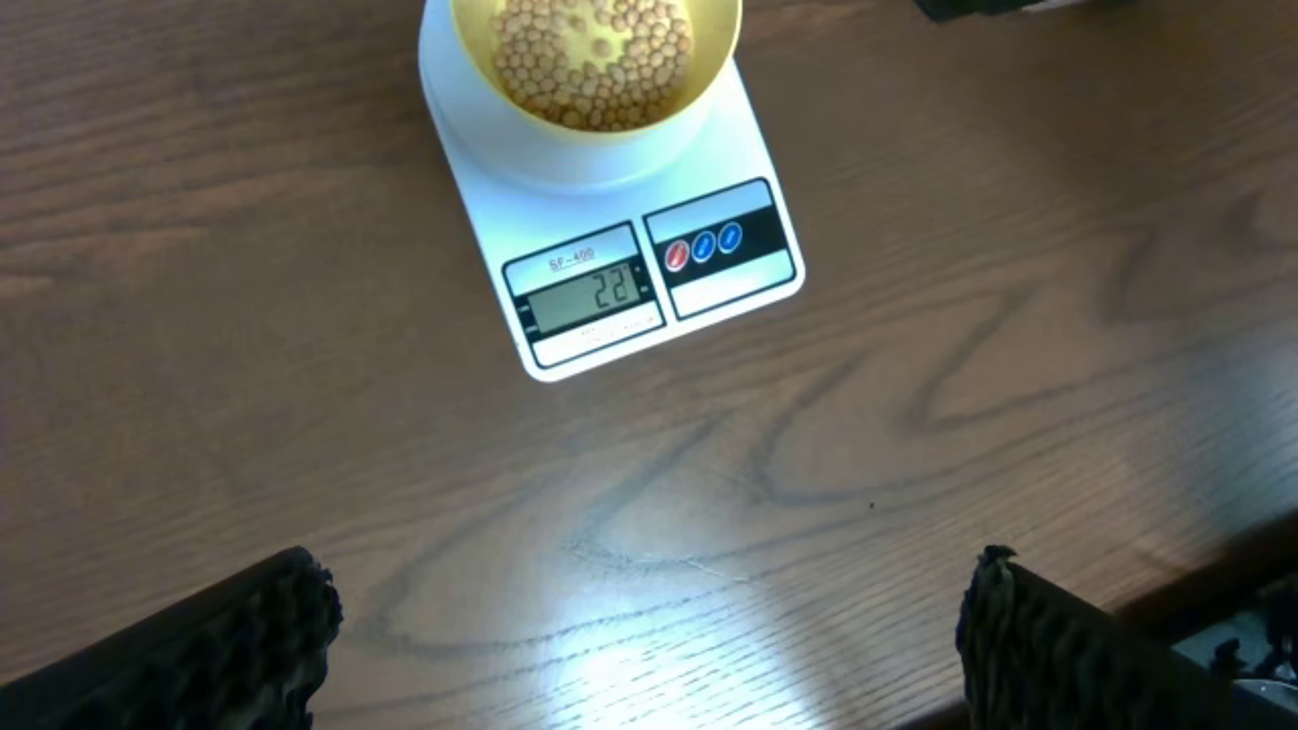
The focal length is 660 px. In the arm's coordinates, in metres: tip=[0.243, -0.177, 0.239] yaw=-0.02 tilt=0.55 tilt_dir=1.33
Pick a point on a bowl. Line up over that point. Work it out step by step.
Bowl: at (723, 33)
Spot straight below the gripper: (588, 465)
Offset right in the image ≈ 0.051 m
Offset up in the image ≈ 0.190 m
Image right, in the arm's axes = (cos(yaw), sin(yaw)) = (cos(-0.02), sin(-0.02)) = (1.000, -0.020)
Image up, in the arm's axes = (-sin(yaw), cos(yaw)) = (0.020, 1.000)
Move = offset right × image right + offset up × image up = 0.051 × (1.000, -0.020) + 0.190 × (0.020, 1.000) = (0.055, 0.189) m
New position = tip + move = (0.243, -0.177) + (0.055, 0.189) = (0.298, 0.012) m
Length of the move = √(0.055² + 0.189²) = 0.197 m
Already lined up (within 0.02 m)? 0.197 ≥ 0.02, so no
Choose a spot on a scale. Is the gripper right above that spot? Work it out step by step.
Scale: at (637, 242)
Spot straight below the gripper: (588, 465)
Offset right in the image ≈ 0.022 m
Offset up in the image ≈ 0.112 m
Image right, in the arm's axes = (cos(yaw), sin(yaw)) = (cos(-0.02), sin(-0.02)) = (1.000, -0.020)
Image up, in the arm's axes = (-sin(yaw), cos(yaw)) = (0.020, 1.000)
Move = offset right × image right + offset up × image up = 0.022 × (1.000, -0.020) + 0.112 × (0.020, 1.000) = (0.024, 0.112) m
New position = tip + move = (0.243, -0.177) + (0.024, 0.112) = (0.267, -0.065) m
Length of the move = √(0.024² + 0.112²) = 0.115 m
Lined up (within 0.02 m)? 0.115 ≥ 0.02, so no
